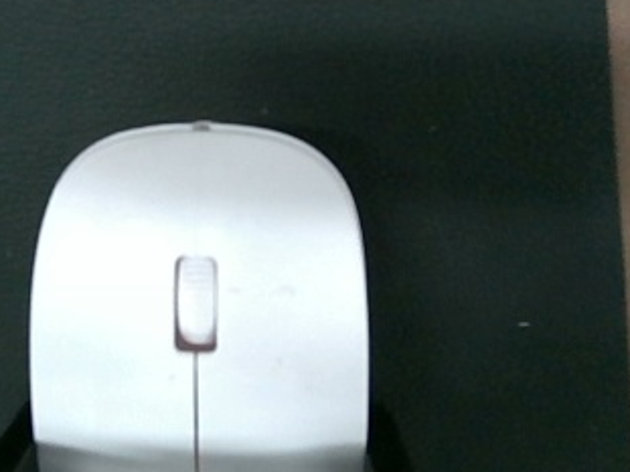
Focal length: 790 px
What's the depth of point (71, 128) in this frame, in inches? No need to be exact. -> about 6in
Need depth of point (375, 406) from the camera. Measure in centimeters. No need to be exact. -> about 16cm
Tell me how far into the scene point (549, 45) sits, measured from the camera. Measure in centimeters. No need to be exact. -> about 15cm
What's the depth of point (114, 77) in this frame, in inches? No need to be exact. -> about 6in
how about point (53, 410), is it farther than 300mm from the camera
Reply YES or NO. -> NO
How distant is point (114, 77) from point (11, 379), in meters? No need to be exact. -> about 0.07m
